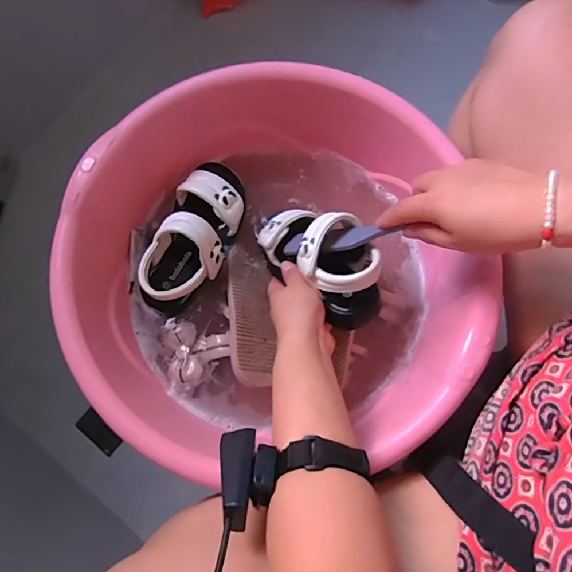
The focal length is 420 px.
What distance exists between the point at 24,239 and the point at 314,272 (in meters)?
0.905

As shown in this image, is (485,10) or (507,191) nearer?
(507,191)

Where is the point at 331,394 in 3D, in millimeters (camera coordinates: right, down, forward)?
(40, 95, 372)

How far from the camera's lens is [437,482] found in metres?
0.396

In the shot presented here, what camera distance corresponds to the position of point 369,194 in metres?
0.583

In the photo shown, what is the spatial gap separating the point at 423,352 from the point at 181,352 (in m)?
0.288

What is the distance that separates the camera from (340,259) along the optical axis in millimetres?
483

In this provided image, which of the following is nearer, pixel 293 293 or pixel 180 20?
pixel 293 293

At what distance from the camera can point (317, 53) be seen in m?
1.191

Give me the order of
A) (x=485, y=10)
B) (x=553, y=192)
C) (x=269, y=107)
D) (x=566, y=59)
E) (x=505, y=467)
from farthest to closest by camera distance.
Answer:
(x=485, y=10) > (x=269, y=107) > (x=566, y=59) > (x=505, y=467) > (x=553, y=192)

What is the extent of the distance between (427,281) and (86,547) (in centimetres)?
66.1

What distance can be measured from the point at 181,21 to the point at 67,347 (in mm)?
1020

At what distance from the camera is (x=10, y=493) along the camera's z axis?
652mm

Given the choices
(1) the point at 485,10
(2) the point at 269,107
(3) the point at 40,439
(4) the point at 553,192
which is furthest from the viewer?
(1) the point at 485,10

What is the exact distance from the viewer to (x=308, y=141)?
0.585 metres

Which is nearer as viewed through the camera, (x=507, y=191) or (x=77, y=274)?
(x=507, y=191)

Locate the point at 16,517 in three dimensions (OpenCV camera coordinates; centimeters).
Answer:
(-39.3, 33.8, 61.8)

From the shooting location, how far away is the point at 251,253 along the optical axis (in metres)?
0.561

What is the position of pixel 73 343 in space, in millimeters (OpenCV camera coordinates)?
(-207, 56, 413)

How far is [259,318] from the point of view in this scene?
535mm

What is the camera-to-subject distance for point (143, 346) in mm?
515

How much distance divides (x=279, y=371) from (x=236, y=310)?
0.514 feet

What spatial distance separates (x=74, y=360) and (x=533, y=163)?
0.489 meters
